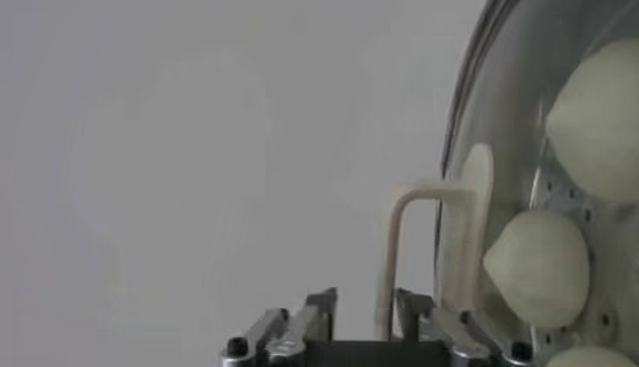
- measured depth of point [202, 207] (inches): 20.7
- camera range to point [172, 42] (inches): 19.9
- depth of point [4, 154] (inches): 21.1
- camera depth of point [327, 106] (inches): 19.9
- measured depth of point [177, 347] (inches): 21.8
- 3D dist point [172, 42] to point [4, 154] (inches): 9.5
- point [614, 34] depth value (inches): 8.7
